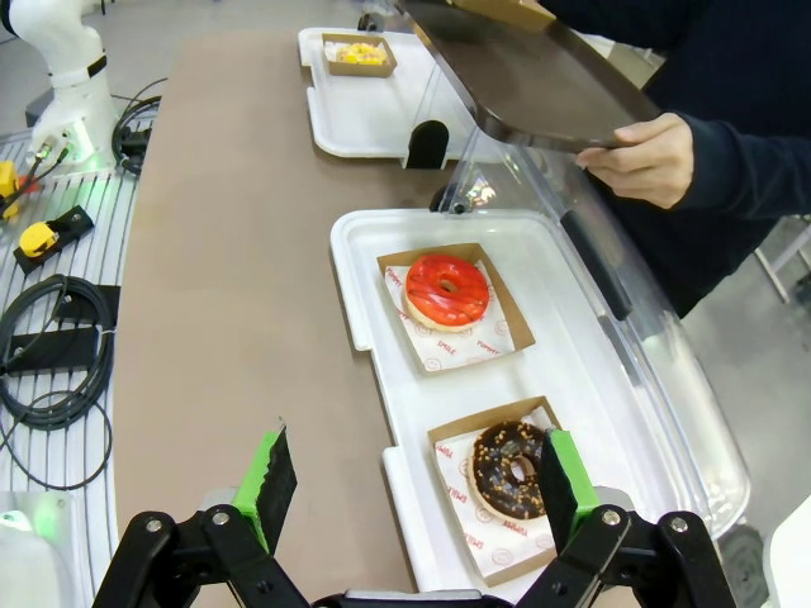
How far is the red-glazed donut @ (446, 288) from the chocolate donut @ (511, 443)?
17.4 centimeters.
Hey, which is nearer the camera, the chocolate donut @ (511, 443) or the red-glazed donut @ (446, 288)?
The chocolate donut.
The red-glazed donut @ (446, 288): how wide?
8.8 centimeters.
